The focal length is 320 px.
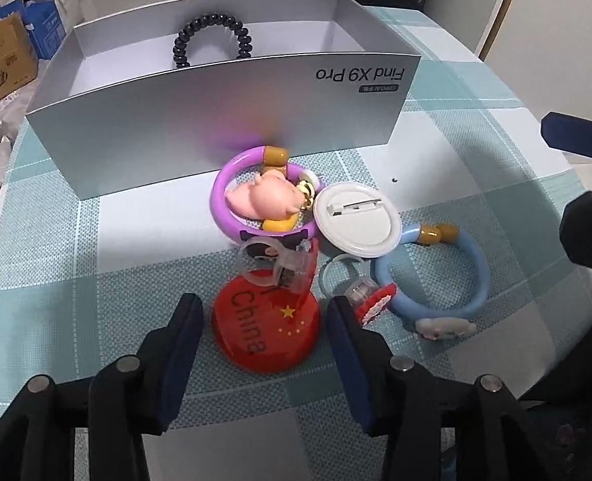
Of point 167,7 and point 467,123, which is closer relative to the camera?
point 167,7

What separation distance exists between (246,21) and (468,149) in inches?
6.72

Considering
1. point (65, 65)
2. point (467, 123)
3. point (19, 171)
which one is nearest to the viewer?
point (65, 65)

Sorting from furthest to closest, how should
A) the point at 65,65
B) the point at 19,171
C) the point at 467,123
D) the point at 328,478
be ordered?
the point at 467,123 → the point at 19,171 → the point at 65,65 → the point at 328,478

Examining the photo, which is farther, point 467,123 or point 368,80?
point 467,123

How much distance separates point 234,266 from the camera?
0.133 m

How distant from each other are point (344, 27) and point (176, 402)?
22.4cm

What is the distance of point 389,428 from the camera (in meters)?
0.066

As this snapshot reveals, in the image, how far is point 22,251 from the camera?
0.119m

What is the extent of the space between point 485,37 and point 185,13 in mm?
457

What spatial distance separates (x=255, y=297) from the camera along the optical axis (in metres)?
0.116

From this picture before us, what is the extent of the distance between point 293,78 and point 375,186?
0.236 feet

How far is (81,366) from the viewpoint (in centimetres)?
10.2

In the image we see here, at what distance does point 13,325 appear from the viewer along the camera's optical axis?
10.2 cm

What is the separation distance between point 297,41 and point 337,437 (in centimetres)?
23.4

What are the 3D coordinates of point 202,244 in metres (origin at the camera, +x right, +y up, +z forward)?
(-0.041, -0.002, 0.136)

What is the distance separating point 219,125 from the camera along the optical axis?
130 mm

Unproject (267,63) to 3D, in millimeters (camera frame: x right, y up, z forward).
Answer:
(-10, 69, 109)

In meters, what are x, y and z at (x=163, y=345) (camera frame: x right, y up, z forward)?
(-0.037, -0.030, 0.079)

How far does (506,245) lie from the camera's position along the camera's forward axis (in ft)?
0.501

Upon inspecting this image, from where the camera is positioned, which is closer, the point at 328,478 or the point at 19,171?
the point at 328,478

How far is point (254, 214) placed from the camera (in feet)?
0.440

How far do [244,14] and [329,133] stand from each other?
0.103m
